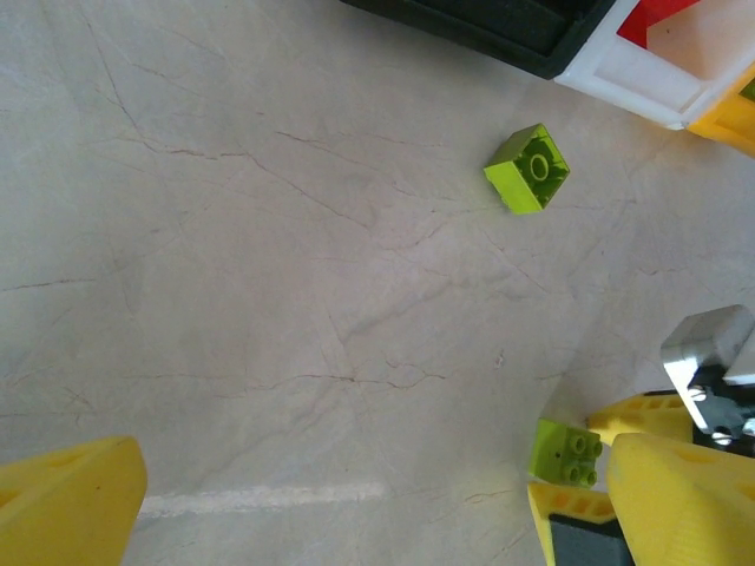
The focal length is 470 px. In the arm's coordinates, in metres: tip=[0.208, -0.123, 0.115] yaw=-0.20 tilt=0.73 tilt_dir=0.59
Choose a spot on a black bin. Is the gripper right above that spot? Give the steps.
Black bin: pixel (496, 24)
Spot straight below the gripper: (234, 385)
Gap right in the picture ≈ 0.099 m
Gap up in the picture ≈ 0.152 m
Picture right, in the arm's axes = (cos(yaw), sin(yaw)) = (cos(-0.20), sin(-0.20)) = (0.980, -0.199)
Picture up, in the arm's axes = (-sin(yaw), cos(yaw)) = (0.199, 0.980)
Move = gap right * picture right + gap up * picture up = 0.099 * (0.980, -0.199) + 0.152 * (0.199, 0.980) = (0.127, 0.129) m
Goal = tip + move = (0.208, -0.123) + (0.127, 0.129) = (0.335, 0.006) m
Distance to move = sqrt(0.127^2 + 0.129^2) = 0.181 m
Lined up (within 0.02 m)? 0.181 >= 0.02, so no
